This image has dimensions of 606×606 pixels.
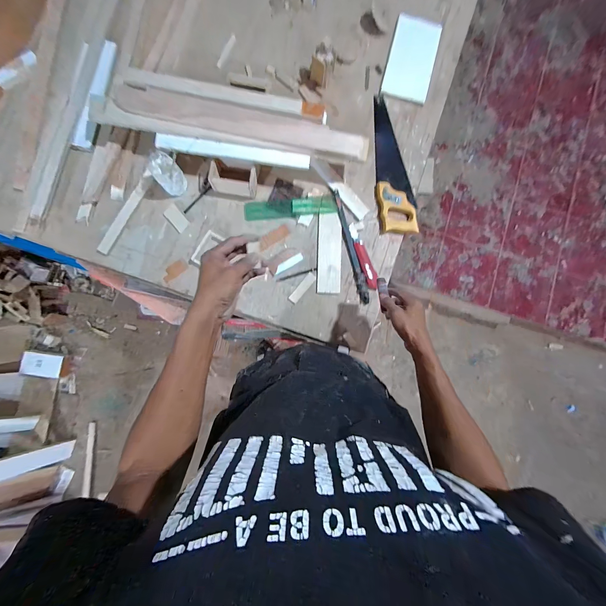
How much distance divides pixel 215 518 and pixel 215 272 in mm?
276

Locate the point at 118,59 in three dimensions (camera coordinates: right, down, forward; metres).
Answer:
(-0.487, -0.642, 0.700)

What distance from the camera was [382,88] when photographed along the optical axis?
30.84 inches

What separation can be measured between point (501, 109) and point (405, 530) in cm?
212.2

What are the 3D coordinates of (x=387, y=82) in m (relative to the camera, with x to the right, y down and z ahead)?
(0.250, -0.651, 0.784)

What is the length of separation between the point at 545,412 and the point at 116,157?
2127 millimetres

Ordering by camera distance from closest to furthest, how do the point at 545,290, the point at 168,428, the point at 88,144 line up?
the point at 168,428
the point at 88,144
the point at 545,290

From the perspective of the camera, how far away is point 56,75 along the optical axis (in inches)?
27.35

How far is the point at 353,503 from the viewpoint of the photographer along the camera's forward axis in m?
0.191

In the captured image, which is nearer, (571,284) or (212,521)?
(212,521)

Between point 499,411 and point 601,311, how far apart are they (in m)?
0.733

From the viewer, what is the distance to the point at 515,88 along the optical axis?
1.497m

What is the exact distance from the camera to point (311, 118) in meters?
0.640

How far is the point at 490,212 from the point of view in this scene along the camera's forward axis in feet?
4.633

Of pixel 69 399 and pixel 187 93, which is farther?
pixel 69 399

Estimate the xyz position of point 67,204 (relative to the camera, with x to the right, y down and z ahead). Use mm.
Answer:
(-600, -251, 676)

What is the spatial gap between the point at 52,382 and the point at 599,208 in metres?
3.069

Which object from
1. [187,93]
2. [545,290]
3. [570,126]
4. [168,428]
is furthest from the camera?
[570,126]

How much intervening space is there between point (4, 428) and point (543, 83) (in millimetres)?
3501

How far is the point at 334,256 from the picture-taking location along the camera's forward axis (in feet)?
2.349

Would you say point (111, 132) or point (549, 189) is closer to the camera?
point (111, 132)

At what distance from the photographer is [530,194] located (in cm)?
144.8

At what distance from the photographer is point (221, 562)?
0.518 ft
